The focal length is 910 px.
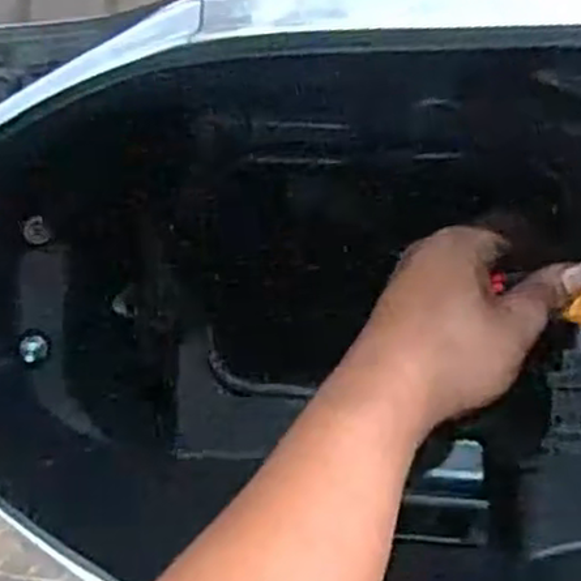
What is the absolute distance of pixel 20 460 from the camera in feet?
2.020

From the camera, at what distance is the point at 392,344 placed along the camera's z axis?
0.427 meters

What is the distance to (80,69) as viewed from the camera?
0.482 m

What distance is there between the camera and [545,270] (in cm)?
46.3

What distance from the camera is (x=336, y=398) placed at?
1.358ft

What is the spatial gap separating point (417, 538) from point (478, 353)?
0.130m

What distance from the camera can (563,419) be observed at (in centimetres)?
50.1

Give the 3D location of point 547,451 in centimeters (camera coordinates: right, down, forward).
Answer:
(13.5, 8.3, 50.2)

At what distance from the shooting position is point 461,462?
545mm

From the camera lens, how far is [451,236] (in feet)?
1.466

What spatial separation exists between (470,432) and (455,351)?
0.137 meters

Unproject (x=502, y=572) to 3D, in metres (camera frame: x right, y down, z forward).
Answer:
(0.108, 0.145, 0.498)

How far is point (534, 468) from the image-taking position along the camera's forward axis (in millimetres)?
502

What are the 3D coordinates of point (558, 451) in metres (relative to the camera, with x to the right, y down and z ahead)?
(0.140, 0.083, 0.500)
